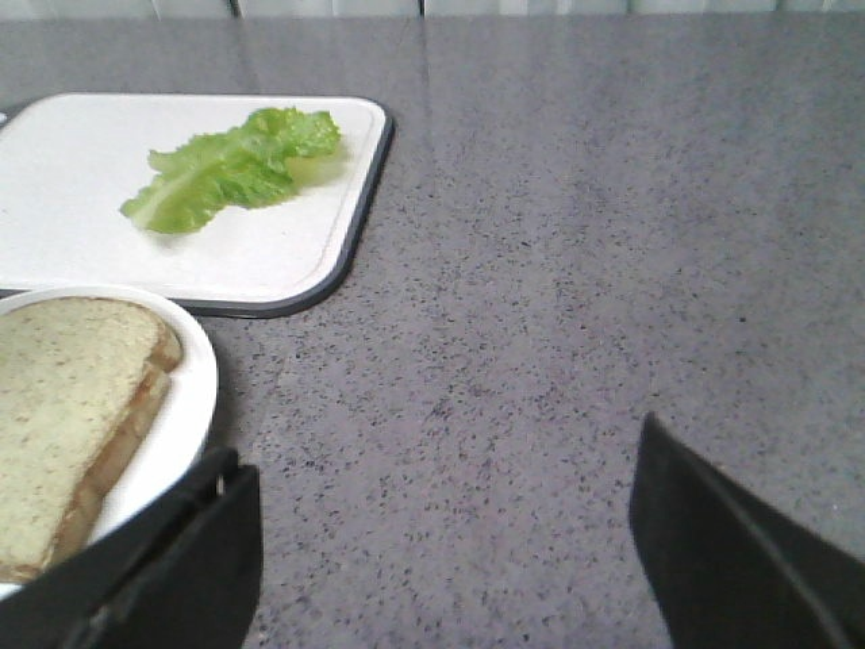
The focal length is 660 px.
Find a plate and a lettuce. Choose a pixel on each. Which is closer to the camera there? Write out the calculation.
Plate: pixel (172, 445), depth ≈ 29.9 cm
Lettuce: pixel (238, 165), depth ≈ 44.0 cm
Comparison: 29.9 < 44.0
Closer to the camera: plate
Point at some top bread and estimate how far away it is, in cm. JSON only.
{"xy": [85, 361], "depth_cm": 30.6}
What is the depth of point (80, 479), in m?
0.274
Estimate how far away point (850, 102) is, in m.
0.501
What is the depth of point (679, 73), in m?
0.549
